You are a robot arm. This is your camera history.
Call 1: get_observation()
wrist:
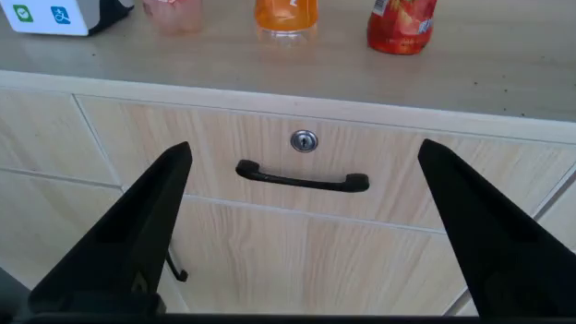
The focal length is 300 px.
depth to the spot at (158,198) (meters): 0.09
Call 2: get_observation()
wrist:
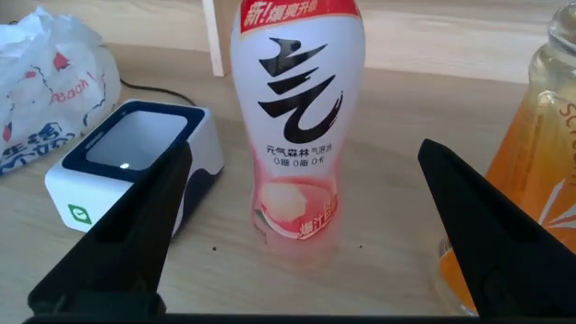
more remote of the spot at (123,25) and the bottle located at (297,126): spot at (123,25)
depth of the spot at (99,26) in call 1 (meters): 0.28
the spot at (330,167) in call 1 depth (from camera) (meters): 0.22
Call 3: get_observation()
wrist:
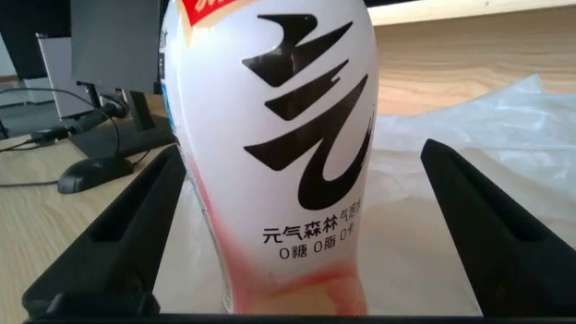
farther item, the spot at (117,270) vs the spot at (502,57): spot at (502,57)
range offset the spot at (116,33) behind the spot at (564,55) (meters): 0.17
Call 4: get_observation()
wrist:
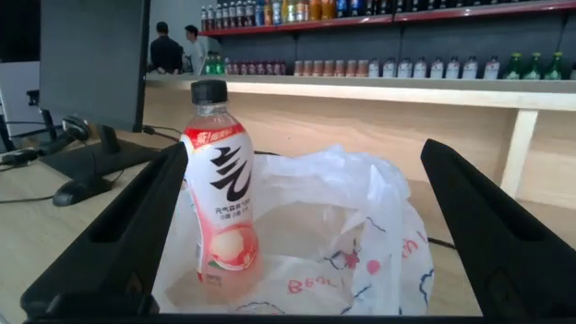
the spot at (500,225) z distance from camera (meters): 0.08
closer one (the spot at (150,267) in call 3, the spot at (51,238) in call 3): spot at (150,267) in call 3
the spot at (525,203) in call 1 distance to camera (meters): 0.23
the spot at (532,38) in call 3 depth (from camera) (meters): 0.29
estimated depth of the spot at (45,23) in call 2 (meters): 0.29
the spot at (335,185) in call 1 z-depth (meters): 0.23
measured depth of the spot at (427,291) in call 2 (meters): 0.18
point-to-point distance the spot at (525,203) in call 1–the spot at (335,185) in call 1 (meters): 0.14
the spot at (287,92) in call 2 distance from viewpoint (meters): 0.13
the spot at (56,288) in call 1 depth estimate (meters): 0.06
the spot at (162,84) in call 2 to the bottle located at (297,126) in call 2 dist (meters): 0.35
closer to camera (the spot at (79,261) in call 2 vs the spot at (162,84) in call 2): spot at (79,261) in call 2
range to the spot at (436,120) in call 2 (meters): 0.33
